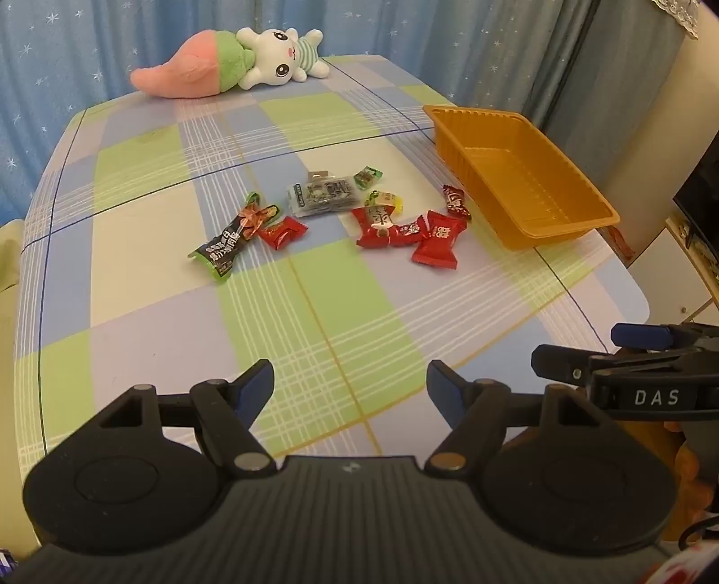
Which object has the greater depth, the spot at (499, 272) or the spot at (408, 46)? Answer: the spot at (408, 46)
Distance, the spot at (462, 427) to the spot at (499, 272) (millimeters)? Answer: 326 millimetres
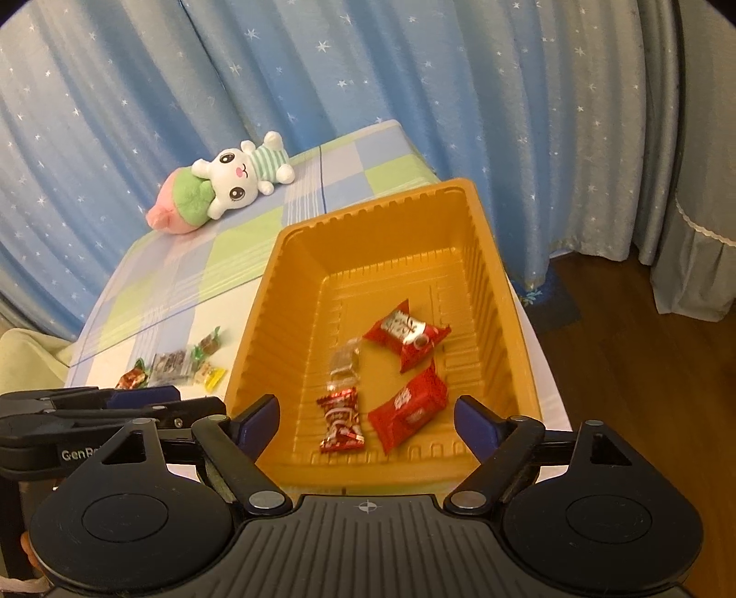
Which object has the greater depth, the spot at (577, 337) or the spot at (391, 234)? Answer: the spot at (577, 337)
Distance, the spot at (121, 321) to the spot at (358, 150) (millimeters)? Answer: 567 millimetres
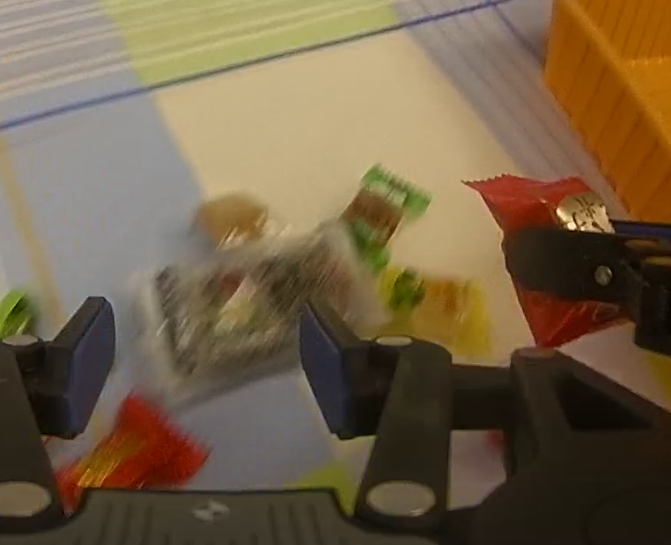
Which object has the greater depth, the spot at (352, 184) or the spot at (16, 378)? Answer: the spot at (352, 184)
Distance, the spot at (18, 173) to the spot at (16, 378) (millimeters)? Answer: 180 millimetres
